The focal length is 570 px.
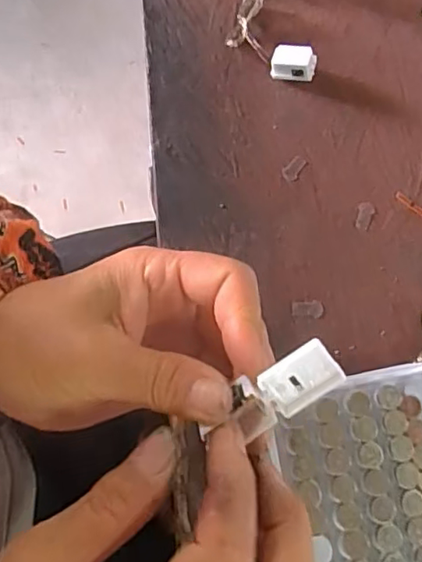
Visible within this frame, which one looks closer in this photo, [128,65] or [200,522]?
[200,522]

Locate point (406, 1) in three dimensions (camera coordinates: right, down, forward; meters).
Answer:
(0.139, -0.199, 0.368)

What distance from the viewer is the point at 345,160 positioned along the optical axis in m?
0.348

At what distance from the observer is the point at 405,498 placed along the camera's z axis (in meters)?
0.276

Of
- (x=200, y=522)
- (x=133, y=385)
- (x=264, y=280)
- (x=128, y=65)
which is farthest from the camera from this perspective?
(x=128, y=65)

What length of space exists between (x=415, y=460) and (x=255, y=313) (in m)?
0.121

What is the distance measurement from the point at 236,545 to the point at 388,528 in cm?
12.3

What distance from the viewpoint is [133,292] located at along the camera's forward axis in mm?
234

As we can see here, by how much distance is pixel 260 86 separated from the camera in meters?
0.358

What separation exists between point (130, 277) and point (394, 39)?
0.859 ft

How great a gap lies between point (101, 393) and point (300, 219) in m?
0.172

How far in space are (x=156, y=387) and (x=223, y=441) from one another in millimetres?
31

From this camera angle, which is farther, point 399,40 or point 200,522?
point 399,40

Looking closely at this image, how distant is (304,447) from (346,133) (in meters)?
0.191

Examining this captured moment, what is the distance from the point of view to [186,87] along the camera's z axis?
36.1 cm

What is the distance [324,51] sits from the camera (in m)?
0.362

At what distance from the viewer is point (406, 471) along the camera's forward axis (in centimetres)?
27.7

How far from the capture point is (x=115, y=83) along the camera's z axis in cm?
115.2

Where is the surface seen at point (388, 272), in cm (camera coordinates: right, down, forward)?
(10.5, -0.5, 33.2)

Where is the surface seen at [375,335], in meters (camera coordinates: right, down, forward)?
(0.094, 0.030, 0.324)

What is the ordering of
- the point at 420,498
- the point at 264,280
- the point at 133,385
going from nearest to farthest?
the point at 133,385 < the point at 420,498 < the point at 264,280

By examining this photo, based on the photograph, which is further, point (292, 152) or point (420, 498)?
point (292, 152)

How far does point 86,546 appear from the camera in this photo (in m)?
0.201
